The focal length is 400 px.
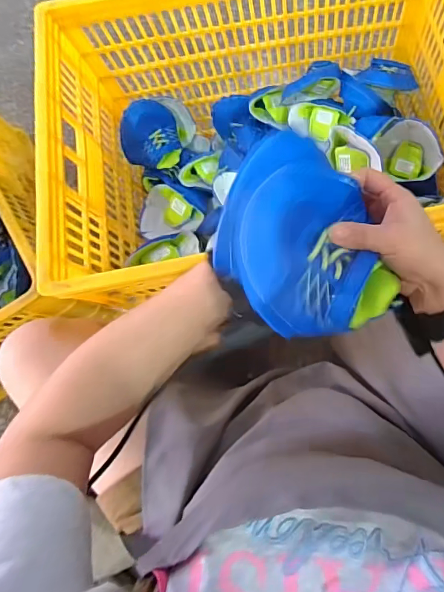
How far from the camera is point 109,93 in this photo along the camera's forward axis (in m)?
0.814

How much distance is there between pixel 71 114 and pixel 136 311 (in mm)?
454

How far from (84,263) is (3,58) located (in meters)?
0.886

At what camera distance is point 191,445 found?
0.508 meters

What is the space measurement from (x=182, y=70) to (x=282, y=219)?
64.0 centimetres

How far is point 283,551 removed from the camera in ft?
0.793

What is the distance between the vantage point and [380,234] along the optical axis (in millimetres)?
280

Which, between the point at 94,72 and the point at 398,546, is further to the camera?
the point at 94,72

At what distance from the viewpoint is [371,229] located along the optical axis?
281mm

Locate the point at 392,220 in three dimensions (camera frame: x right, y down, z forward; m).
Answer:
(0.139, -0.063, 0.291)

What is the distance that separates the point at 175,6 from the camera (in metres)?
0.623

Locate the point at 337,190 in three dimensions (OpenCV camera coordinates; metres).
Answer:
(0.095, -0.087, 0.297)

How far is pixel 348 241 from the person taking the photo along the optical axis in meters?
0.287

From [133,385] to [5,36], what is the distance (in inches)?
49.60

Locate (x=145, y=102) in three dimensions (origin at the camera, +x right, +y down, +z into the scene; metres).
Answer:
(-0.144, -0.408, 0.817)

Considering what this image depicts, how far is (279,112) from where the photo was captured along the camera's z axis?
2.618 feet

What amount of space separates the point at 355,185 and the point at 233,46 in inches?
22.10

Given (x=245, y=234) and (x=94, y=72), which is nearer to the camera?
(x=245, y=234)

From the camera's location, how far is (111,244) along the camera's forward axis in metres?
0.755

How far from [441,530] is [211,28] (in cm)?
76.7
